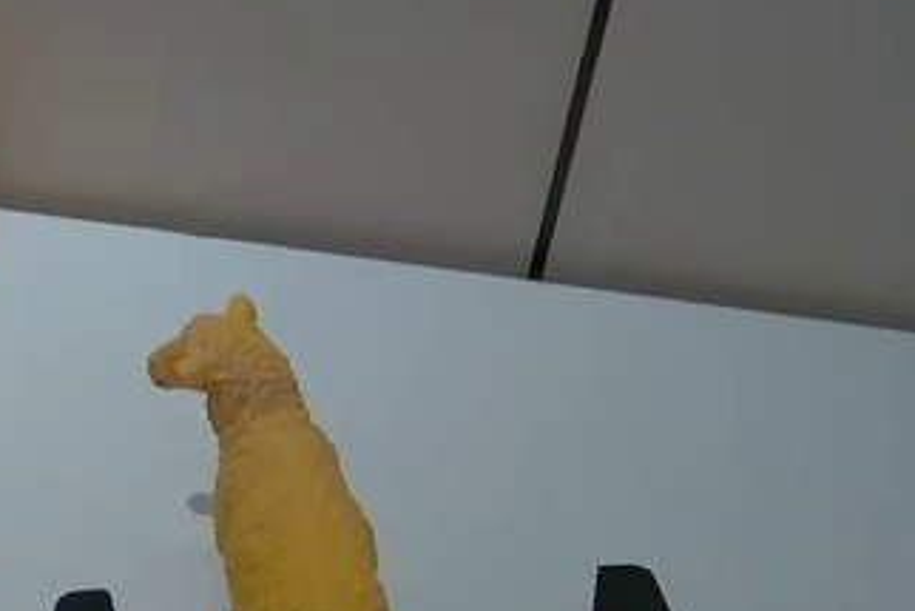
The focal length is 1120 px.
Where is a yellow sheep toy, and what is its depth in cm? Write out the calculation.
Location: (291, 561)
Endpoints: (226, 574), (372, 539)
Span in the image = √((372 − 226)² + (574 − 539)²) = 150 px
Real span ≈ 2.8 cm
Distance = focal length × real span / span in the image = 1120 × 2.8 / 150 = 20.9 cm
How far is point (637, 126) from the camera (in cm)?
32.8
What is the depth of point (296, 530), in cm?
19.8
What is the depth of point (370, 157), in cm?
34.2
